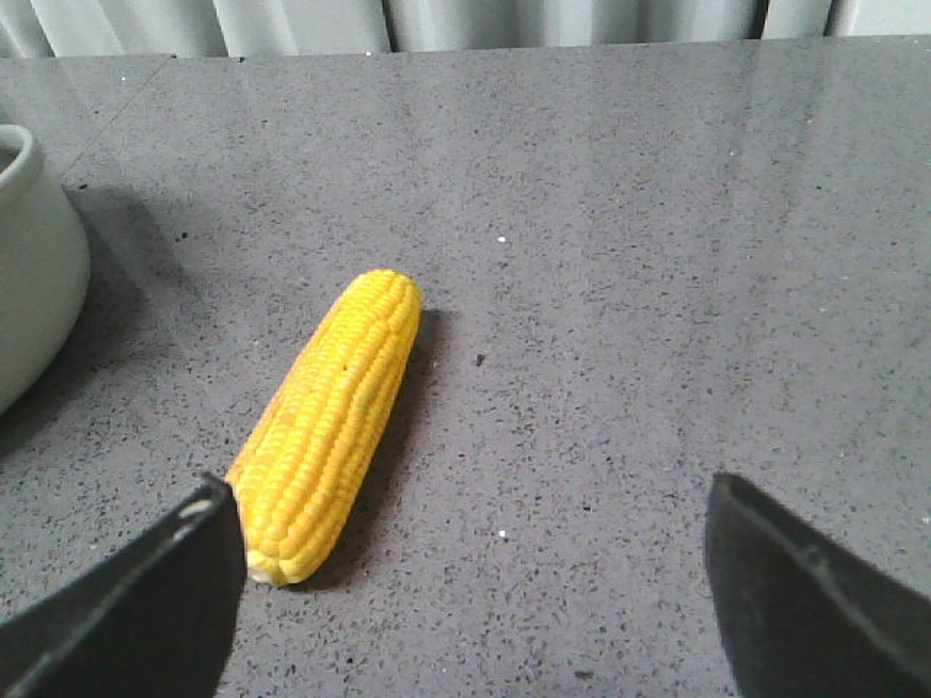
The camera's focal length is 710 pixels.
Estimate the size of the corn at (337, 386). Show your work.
True span ≈ 15.4 cm
Edges: (250, 575), (392, 270)
Span in pixels = sqrt((392 - 250)^2 + (575 - 270)^2) = 336 px
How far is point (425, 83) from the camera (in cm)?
57.1
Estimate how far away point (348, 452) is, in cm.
28.5
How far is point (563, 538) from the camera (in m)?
0.289
